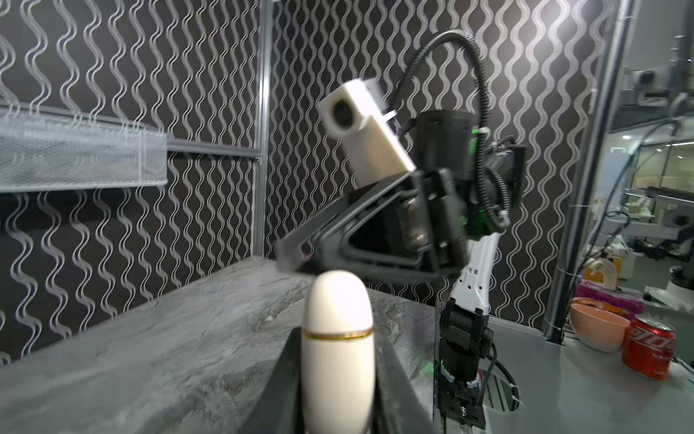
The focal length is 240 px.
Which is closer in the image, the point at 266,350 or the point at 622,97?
the point at 266,350

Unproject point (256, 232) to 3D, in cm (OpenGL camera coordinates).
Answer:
(-36.3, -11.6, -104.4)

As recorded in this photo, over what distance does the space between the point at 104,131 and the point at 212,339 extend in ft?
1.506

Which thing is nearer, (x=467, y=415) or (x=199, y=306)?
(x=467, y=415)

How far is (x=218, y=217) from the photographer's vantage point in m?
0.872

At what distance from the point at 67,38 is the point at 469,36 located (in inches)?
36.88

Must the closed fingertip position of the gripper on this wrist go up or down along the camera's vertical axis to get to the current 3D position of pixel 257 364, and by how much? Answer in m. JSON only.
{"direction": "down", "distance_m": 0.249}

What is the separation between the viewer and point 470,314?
446mm

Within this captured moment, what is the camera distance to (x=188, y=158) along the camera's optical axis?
0.746 m

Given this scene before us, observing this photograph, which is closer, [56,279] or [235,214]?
[56,279]

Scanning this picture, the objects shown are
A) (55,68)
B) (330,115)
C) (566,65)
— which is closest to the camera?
(330,115)

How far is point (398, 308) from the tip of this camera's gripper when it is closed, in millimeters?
698

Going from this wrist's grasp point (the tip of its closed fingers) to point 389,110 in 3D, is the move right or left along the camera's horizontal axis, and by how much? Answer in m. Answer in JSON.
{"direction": "right", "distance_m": 0.040}

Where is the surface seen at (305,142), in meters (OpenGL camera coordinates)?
(-0.135, 0.217, -0.934)

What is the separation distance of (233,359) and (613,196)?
92.9 centimetres

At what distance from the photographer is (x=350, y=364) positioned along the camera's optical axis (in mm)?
65

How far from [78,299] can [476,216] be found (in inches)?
31.73

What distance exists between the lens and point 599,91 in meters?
0.573

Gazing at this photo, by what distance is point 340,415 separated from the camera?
0.063m

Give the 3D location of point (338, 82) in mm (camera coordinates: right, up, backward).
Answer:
(-10, 394, -849)

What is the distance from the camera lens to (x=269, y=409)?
61 millimetres

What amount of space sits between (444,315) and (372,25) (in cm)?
80.4

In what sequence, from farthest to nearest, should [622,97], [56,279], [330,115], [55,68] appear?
[622,97] > [56,279] > [55,68] > [330,115]

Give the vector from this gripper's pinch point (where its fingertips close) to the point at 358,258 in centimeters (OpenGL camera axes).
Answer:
(1.0, 2.4, -3.4)

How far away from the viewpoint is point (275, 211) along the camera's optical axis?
102.8 centimetres

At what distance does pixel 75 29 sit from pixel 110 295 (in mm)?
554

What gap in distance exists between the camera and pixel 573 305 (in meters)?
0.671
